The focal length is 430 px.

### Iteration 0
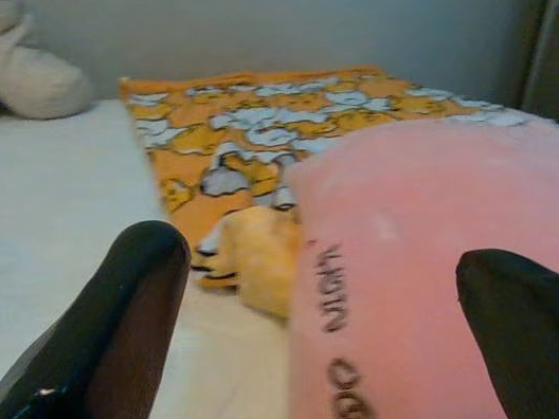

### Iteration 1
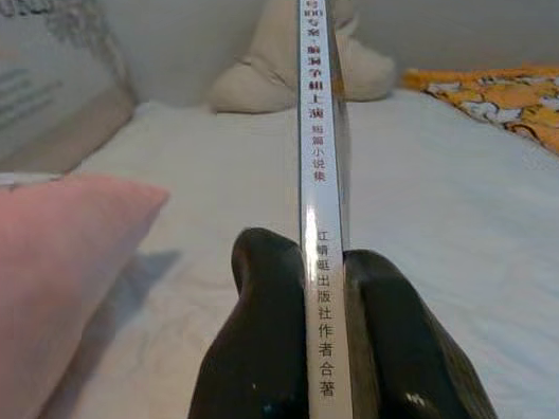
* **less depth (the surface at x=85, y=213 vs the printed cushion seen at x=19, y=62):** the surface at x=85, y=213
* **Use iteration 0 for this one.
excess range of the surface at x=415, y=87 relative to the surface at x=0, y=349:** 0.738 m
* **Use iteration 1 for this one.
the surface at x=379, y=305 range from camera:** 0.072 m
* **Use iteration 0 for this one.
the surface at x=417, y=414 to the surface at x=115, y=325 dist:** 0.131 m
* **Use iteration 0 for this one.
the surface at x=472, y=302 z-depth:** 0.098 m
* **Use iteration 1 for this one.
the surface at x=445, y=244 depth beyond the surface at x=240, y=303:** 0.389 m
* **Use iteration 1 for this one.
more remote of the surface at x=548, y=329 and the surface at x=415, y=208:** the surface at x=415, y=208
